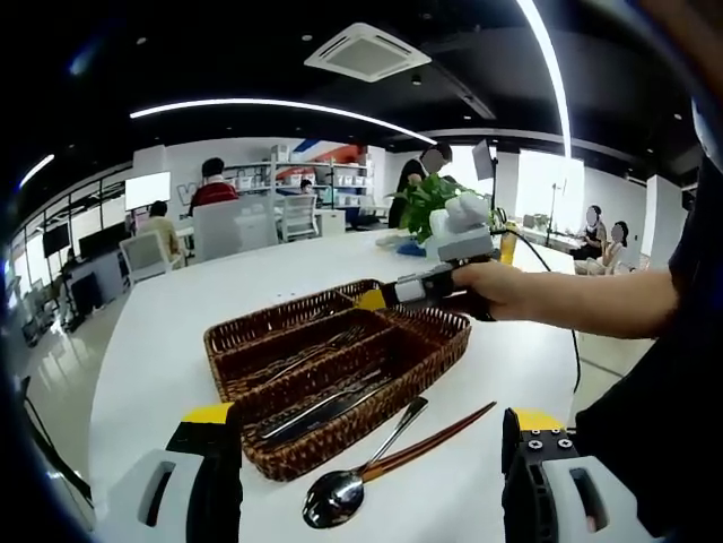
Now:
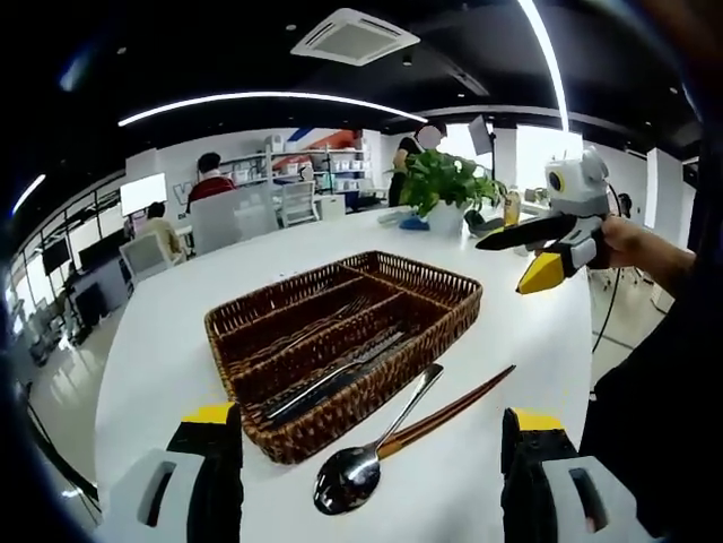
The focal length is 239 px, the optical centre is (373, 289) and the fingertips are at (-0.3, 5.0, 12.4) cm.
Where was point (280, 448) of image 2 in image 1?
[274, 467]
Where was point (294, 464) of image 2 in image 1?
[285, 481]
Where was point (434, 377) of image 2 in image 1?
[419, 409]
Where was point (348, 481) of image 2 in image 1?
[335, 499]
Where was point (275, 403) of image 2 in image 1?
[269, 424]
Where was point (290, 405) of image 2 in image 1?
[284, 427]
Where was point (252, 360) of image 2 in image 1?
[249, 380]
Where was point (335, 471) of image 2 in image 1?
[324, 490]
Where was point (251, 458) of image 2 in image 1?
[247, 470]
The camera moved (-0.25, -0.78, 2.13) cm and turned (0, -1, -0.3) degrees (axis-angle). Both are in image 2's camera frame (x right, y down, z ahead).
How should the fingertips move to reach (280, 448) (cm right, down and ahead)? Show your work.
Same point in image 1: (274, 467)
Lens distortion: too large to triangulate
Depth by eye ≈ 14.9 cm
Right of the camera ≈ -7.4 cm
Down from the camera ≈ 12.6 cm
From the fingertips = (right, down, depth) - fingertips = (-7.4, 12.6, 14.9) - (-0.3, 5.0, 12.4) = (-7.1, 7.6, 2.5) cm
Would closing now pinch that exact spot? no
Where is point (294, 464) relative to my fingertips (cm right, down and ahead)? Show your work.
Same point in image 1: (285, 481)
Lens distortion: too large to triangulate
Depth by eye ≈ 16.5 cm
Right of the camera ≈ -7.2 cm
Down from the camera ≈ 15.7 cm
From the fingertips = (right, down, depth) - fingertips = (-7.2, 15.7, 16.5) - (-0.3, 5.0, 12.4) = (-6.9, 10.7, 4.1) cm
Would closing now pinch that exact spot? no
